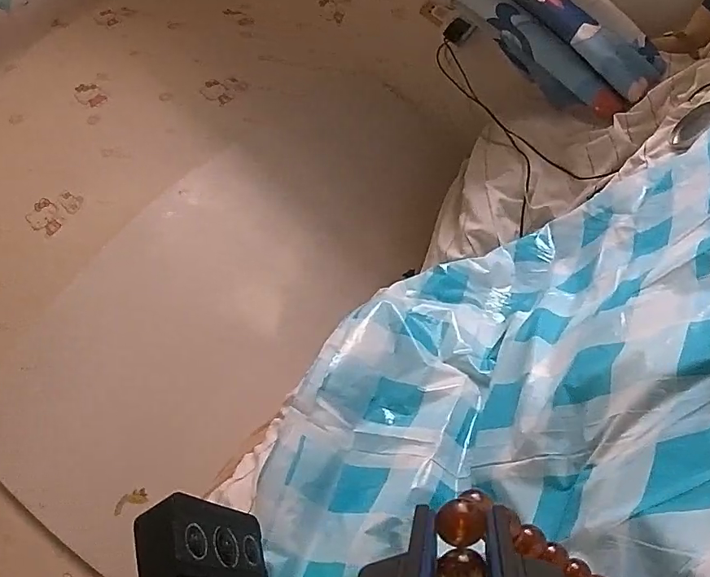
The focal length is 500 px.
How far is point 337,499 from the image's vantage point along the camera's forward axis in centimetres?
46.5

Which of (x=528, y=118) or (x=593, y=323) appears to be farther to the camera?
(x=528, y=118)

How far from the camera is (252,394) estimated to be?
2.951 feet

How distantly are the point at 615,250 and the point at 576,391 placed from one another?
25.7cm

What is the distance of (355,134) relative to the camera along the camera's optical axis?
4.138 ft

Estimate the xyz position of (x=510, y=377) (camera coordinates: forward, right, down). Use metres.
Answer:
(0.457, 0.148, 0.084)

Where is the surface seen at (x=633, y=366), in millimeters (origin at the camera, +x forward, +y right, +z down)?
(305, 191, 48)

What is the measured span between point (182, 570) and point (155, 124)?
1127mm

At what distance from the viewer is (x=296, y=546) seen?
0.428 metres

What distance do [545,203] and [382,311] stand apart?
413 millimetres

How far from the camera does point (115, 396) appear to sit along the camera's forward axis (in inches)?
32.05

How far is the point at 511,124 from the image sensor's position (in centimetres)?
94.1

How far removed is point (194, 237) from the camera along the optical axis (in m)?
1.005

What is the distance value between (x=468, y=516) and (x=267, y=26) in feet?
5.082

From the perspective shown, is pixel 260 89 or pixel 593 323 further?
pixel 260 89

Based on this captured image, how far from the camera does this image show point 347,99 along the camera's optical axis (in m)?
1.316

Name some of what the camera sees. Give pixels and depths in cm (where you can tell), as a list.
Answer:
- pillow [555,58]: 82.9 cm
- black cable [511,135]
- amber bead bracelet [461,572]

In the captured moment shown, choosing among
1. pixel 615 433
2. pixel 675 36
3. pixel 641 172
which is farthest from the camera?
pixel 675 36
